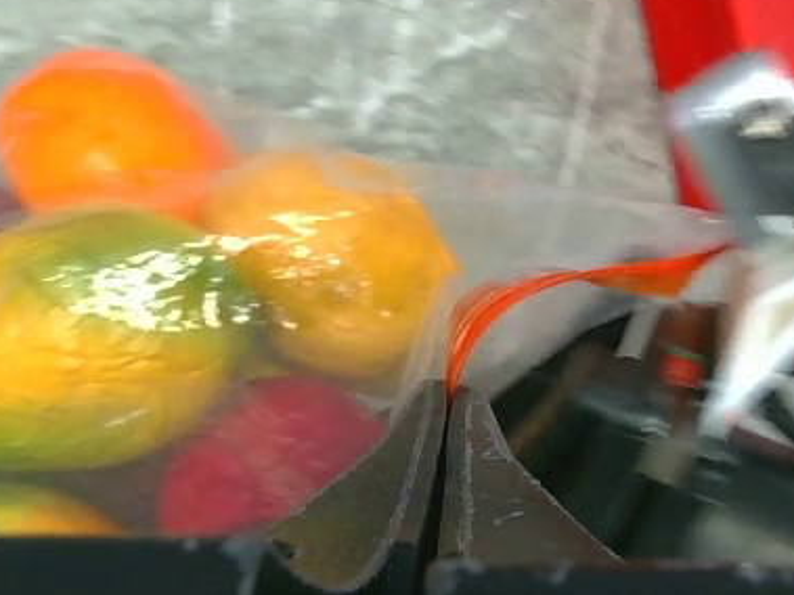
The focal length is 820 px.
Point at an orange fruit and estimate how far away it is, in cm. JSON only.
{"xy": [97, 126], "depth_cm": 24.5}
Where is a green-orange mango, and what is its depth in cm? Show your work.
Location: (68, 344)
Opposite edges: (46, 216), (46, 470)
Size in pixels = 470 - 216 = 254 px
Real size ≈ 6.7 cm
Distance = focal length × real size / size in pixels = 820 × 6.7 / 254 = 21.6 cm
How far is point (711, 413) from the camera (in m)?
0.16
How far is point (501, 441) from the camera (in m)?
0.11
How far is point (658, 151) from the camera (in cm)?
46.1
